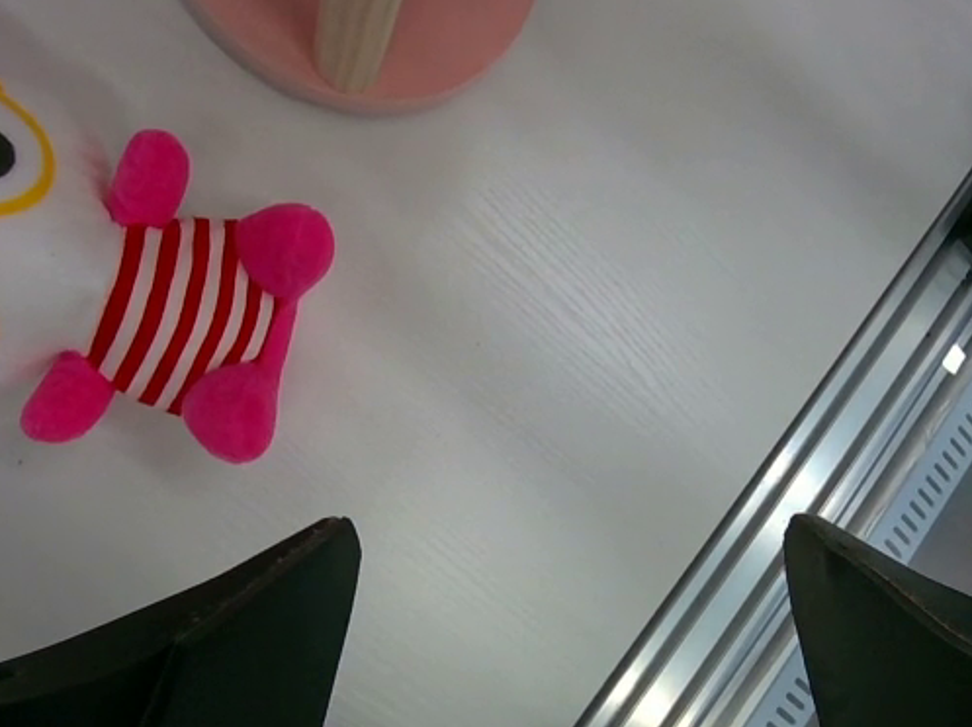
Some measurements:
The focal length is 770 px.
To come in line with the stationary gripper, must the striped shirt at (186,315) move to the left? No
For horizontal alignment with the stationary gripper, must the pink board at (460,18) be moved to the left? No
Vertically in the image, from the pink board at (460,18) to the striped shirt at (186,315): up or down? Down
